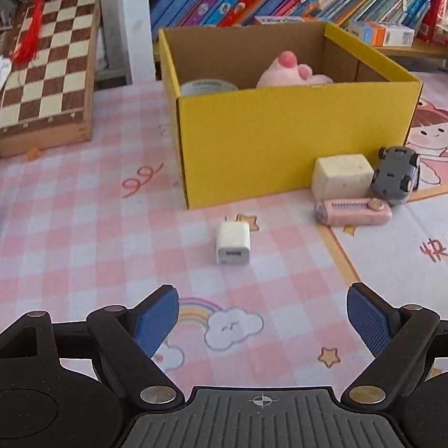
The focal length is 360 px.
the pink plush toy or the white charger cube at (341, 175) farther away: The pink plush toy.
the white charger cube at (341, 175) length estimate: 6 cm.
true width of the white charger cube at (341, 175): 4 cm.
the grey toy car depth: 33 cm.
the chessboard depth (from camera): 37 cm.
